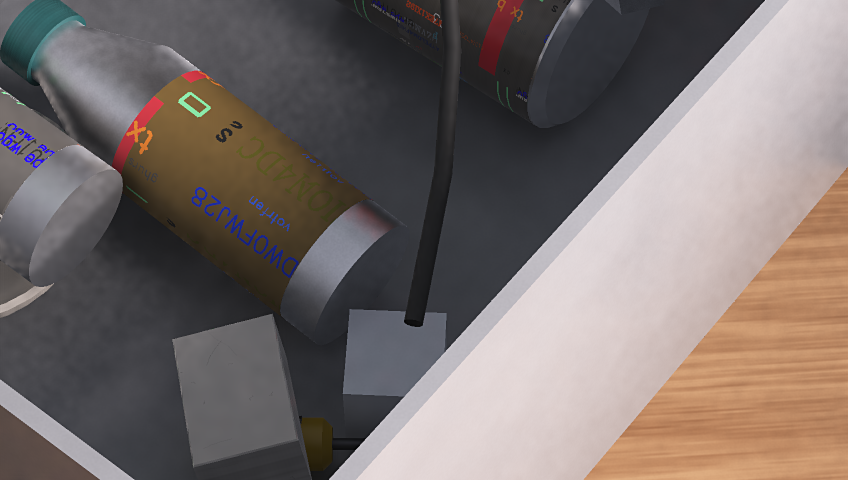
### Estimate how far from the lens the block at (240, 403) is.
75.1 centimetres from the camera.

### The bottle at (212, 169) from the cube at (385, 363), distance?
The distance is about 8.7 centimetres.

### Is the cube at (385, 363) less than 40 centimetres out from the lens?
Nope.

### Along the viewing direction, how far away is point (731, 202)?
About 75.4 centimetres.

